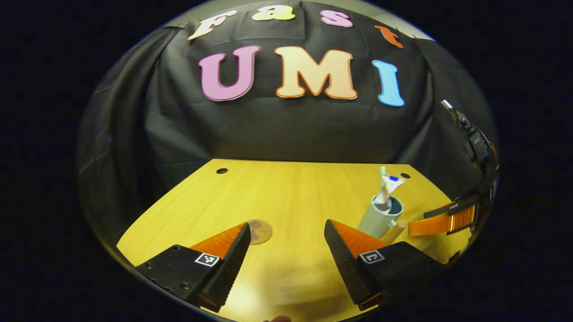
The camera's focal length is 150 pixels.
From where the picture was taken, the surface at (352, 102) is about 50.9cm away.
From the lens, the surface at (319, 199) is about 40.5cm away.
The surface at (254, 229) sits 29.6cm from the camera.
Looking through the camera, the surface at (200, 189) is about 43.9cm away.
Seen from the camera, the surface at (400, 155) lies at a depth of 59.0cm.
